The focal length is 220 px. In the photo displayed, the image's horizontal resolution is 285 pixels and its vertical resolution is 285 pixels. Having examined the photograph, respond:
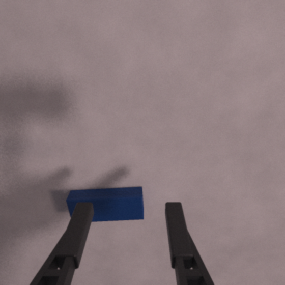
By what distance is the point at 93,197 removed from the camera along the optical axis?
234 mm

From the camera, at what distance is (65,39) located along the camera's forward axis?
7.25 inches

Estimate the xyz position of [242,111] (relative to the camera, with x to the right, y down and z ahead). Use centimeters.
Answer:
(9.3, -2.9, 21.0)

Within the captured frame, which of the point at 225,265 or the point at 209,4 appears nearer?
the point at 209,4

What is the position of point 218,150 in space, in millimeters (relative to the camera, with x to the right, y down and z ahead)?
(77, 8, 228)

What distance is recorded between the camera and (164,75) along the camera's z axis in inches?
7.72

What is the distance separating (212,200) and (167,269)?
0.128 meters

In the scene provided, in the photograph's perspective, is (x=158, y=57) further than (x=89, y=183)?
No

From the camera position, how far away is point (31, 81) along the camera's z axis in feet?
0.652

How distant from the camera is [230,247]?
0.947 ft

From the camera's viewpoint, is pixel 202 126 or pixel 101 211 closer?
pixel 202 126

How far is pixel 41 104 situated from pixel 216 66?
16.0cm

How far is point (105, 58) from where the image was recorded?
19.0 centimetres

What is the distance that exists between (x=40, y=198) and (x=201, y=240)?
0.201 m

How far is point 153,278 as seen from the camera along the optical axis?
1.037 feet

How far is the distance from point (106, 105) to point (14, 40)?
3.53 inches

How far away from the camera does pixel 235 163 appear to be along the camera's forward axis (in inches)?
9.22
